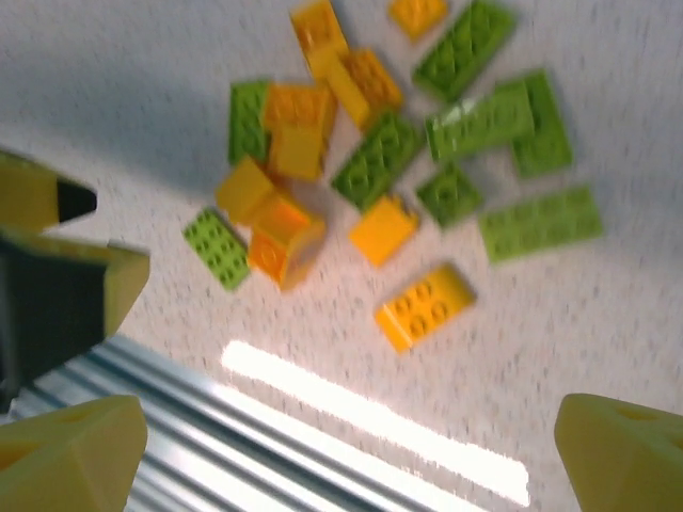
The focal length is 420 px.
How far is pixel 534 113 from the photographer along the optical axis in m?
0.25

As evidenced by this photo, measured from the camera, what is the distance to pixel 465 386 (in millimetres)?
269

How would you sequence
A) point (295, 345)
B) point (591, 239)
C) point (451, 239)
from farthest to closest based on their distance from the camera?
1. point (295, 345)
2. point (451, 239)
3. point (591, 239)

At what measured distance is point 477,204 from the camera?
0.25 meters

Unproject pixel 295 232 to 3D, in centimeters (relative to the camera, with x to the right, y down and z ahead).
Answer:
(-3.0, -1.8, 26.2)

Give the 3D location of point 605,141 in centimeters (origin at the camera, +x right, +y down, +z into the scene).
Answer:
(16.1, -7.3, 25.3)

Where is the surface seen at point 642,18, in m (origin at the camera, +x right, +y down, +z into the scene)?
(0.182, -0.147, 0.251)

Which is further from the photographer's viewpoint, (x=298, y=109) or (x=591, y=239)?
(x=298, y=109)

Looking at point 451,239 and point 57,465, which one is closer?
point 57,465

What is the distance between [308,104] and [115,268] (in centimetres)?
18.3

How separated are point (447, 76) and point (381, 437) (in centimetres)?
24.2

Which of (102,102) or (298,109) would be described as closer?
(298,109)

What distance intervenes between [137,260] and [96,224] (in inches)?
9.17

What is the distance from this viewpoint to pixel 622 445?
0.07 meters

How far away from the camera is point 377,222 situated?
0.911 ft

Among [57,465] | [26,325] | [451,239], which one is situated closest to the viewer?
[57,465]

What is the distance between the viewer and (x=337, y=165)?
305 mm

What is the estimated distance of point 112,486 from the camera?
82 mm

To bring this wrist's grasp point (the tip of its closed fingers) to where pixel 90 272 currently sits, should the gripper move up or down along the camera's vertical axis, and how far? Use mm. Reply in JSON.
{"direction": "up", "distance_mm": 30}

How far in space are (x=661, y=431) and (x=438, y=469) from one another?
8.93 inches

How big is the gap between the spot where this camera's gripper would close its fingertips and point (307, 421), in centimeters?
22.4

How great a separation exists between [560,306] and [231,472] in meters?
0.27

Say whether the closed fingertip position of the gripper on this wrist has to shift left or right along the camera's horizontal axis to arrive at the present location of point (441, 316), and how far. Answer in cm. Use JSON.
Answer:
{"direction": "right", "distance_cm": 5.9}

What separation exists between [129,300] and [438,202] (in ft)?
0.59

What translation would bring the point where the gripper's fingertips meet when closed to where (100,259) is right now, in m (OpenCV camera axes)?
(-0.097, -0.035, 0.071)

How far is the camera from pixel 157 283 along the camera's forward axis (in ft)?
1.14

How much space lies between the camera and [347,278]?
29.8 cm
